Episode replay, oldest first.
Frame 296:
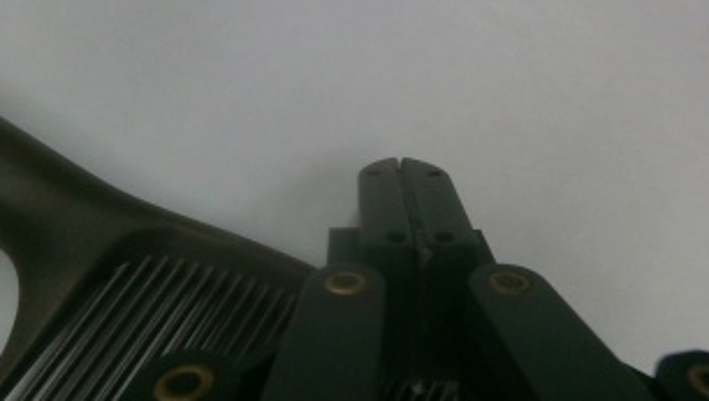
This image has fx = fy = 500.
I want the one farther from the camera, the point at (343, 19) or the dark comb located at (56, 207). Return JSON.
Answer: {"estimate": "point at (343, 19)"}
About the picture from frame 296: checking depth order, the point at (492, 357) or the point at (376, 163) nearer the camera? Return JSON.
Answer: {"estimate": "point at (492, 357)"}
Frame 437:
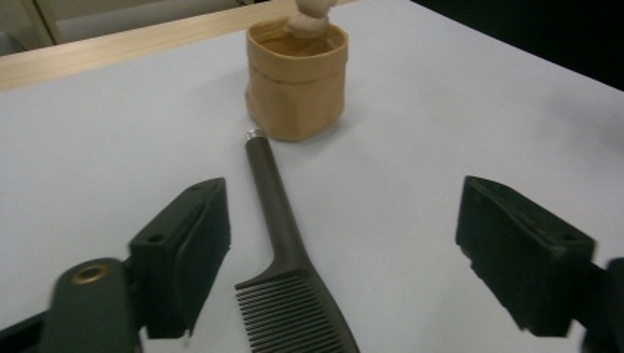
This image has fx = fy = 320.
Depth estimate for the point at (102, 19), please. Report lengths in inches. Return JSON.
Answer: {"estimate_in": 49.2}
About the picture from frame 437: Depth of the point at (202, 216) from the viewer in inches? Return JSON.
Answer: {"estimate_in": 3.1}
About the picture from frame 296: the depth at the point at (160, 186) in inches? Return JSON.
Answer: {"estimate_in": 4.1}
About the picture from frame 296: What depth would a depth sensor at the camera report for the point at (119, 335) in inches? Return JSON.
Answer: {"estimate_in": 3.0}
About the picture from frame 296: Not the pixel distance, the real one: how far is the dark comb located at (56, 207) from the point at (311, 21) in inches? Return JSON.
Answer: {"estimate_in": 2.9}
